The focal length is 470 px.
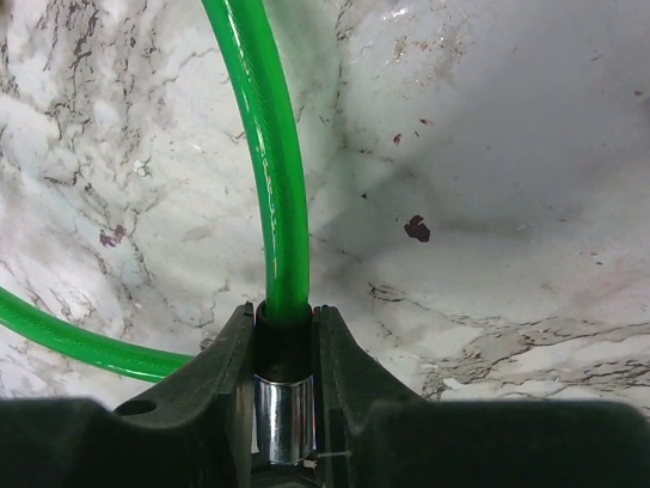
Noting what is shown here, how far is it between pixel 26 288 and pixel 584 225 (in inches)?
12.56

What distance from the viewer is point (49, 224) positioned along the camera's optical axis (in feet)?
0.758

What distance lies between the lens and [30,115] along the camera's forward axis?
0.181 m

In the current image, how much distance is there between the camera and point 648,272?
122 millimetres

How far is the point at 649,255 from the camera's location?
0.391 feet

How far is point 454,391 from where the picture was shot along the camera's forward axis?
0.188m

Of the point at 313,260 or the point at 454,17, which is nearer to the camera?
the point at 454,17

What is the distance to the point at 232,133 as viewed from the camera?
0.482 feet

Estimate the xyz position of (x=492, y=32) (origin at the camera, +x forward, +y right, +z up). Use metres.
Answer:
(0.101, 0.036, 0.045)

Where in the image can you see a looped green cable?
(275, 146)

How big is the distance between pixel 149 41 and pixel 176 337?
0.167 m

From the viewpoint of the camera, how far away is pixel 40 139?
18.9 centimetres

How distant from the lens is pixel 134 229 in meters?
0.204

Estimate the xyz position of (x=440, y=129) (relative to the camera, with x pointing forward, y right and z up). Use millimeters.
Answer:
(119, 29, 29)

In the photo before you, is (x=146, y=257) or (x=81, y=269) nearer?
(x=146, y=257)

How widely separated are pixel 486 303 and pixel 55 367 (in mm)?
381

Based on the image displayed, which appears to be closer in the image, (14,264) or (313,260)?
(313,260)

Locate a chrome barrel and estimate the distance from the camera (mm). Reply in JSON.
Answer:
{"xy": [284, 416], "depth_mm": 136}

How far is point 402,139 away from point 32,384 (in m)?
0.491
